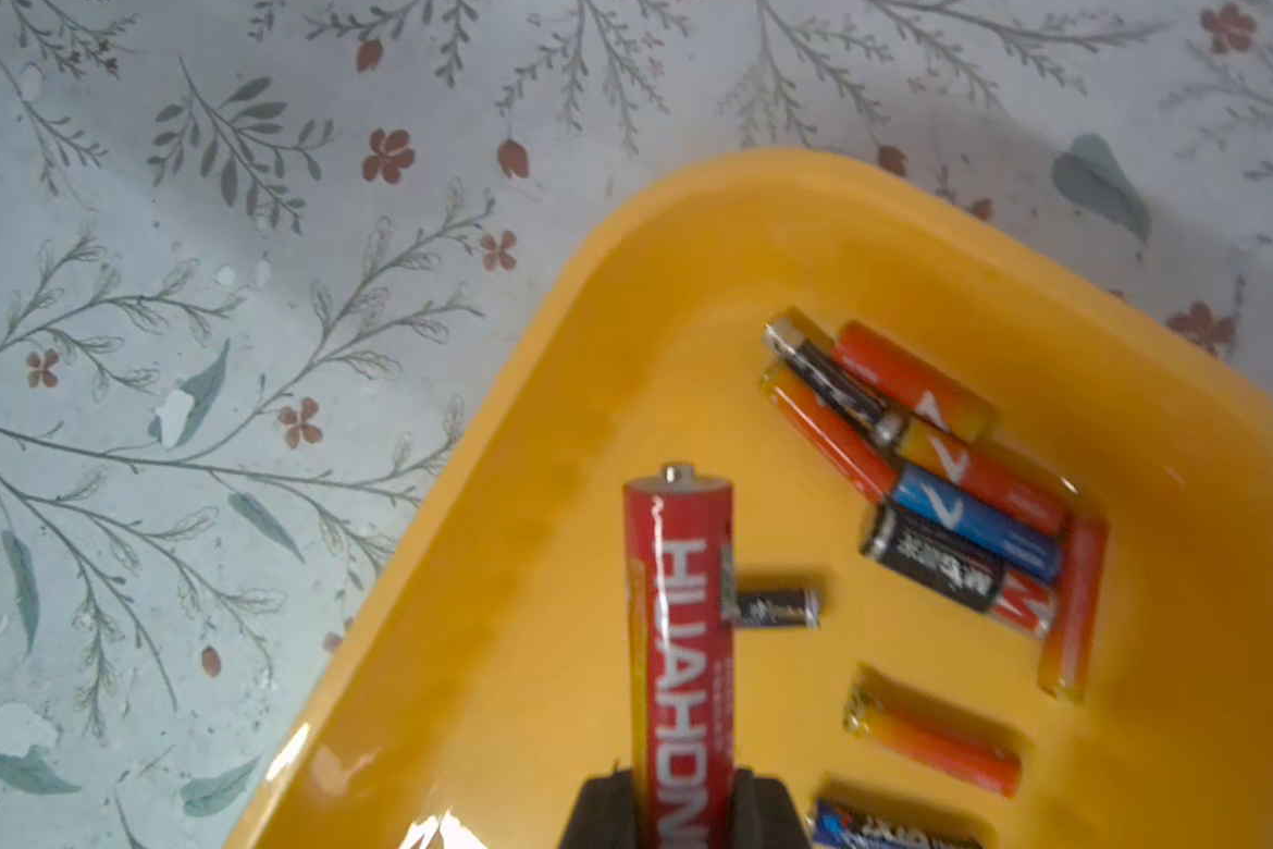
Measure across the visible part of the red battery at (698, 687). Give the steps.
Actual span ≈ 1.1 cm
Opposite edges: (635, 690), (734, 686)
Apparent span = √((734 - 635)² + (690 - 686)²) = 99 px
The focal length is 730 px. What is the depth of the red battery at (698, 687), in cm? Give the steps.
Distance from the camera = focal length · actual span / apparent span = 730 · 1.1 / 99 = 8.1 cm
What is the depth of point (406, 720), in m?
0.18
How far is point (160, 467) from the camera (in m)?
0.22
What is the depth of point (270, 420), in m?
0.22
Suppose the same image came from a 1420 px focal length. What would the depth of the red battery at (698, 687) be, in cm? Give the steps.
Distance from the camera = focal length · actual span / apparent span = 1420 · 1.1 / 99 = 15.8 cm
